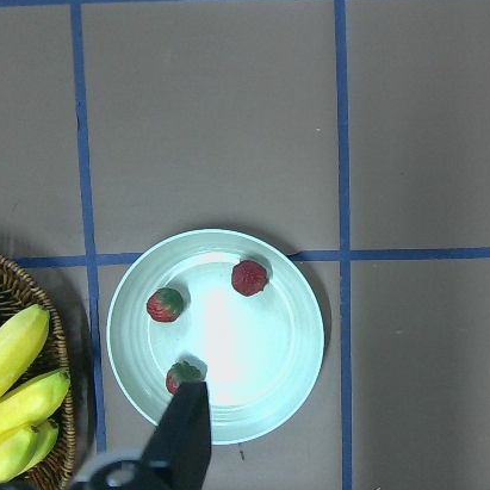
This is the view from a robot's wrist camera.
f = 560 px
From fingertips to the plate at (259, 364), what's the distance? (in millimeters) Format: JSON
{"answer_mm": 379}
